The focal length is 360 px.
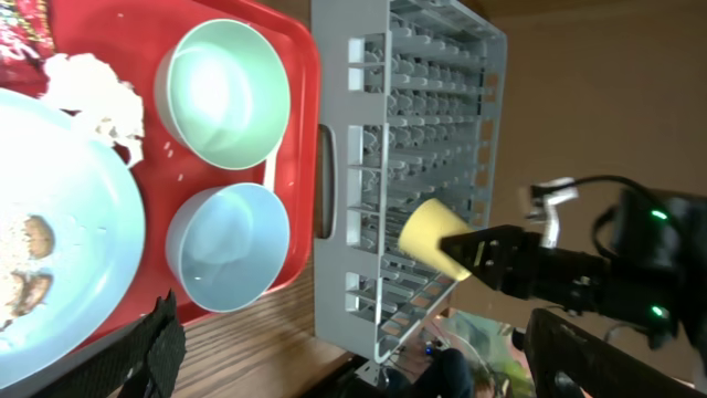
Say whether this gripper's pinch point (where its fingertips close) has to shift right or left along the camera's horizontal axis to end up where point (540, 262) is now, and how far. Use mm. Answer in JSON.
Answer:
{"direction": "right", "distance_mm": 179}

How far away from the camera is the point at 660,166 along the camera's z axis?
0.716m

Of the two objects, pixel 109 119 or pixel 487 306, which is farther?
pixel 487 306

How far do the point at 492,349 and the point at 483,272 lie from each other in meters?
2.580

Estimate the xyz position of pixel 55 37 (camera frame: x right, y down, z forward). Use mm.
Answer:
(-194, -106, 231)

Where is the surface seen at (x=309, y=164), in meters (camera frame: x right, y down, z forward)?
(-0.054, -0.043, 0.432)

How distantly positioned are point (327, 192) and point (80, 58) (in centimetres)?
28.2

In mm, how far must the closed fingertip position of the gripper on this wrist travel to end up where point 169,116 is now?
233

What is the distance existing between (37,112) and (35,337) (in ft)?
0.499

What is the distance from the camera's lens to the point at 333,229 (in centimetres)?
46.0

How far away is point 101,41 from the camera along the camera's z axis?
0.250 meters

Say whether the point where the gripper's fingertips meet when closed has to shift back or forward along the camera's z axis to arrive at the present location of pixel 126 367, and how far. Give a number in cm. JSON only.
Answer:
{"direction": "back", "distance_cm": 2.2}

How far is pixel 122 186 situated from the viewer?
10.28 inches

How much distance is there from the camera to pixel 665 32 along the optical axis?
2.251 feet

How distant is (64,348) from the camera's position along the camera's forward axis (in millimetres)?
248

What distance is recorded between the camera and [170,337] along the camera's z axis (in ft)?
0.297

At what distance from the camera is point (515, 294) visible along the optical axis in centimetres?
35.1

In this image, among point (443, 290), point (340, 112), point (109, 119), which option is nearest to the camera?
point (109, 119)

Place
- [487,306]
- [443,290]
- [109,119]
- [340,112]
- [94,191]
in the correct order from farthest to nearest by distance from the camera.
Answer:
[487,306], [443,290], [340,112], [94,191], [109,119]

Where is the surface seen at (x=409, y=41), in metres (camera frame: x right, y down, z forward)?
(0.081, -0.233, 0.526)

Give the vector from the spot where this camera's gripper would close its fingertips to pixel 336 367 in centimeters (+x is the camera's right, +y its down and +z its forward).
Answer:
(-2.8, 23.6, 48.1)

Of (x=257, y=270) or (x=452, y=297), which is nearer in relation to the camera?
(x=257, y=270)

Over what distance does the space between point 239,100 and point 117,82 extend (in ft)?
0.405

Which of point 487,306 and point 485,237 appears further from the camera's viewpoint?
point 487,306

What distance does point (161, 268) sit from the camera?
0.313m

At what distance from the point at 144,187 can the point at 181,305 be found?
0.117 meters

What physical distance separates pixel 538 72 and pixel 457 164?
12.65 inches
